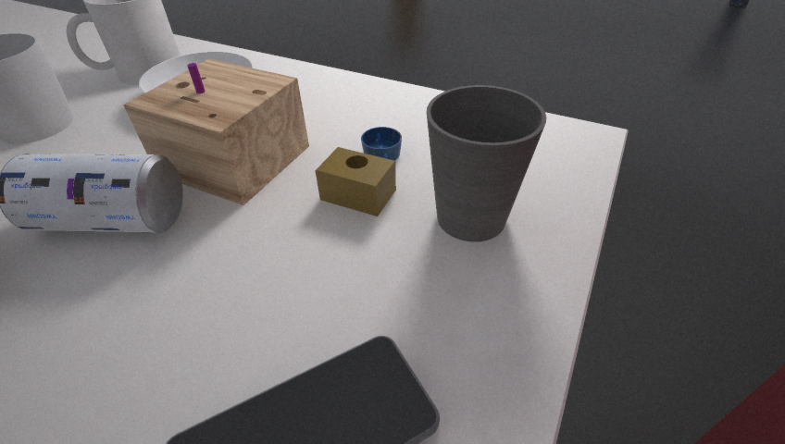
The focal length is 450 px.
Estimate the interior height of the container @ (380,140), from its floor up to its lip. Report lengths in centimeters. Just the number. 1.5
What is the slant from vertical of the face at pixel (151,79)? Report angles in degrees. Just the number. 17
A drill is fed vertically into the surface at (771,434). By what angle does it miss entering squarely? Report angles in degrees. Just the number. 90
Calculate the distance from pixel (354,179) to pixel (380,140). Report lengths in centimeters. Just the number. 11.3
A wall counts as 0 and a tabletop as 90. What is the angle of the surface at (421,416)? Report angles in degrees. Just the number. 90
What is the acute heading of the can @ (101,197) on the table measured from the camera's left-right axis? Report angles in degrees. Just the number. 2
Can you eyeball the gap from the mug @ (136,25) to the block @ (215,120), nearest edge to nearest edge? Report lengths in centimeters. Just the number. 16.8
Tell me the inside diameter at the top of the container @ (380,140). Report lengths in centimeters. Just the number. 4.0
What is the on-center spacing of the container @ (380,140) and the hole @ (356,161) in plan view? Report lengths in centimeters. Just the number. 6.6
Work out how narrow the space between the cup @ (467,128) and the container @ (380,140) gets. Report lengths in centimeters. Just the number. 7.6
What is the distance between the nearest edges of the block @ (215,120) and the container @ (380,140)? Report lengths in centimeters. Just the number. 6.0
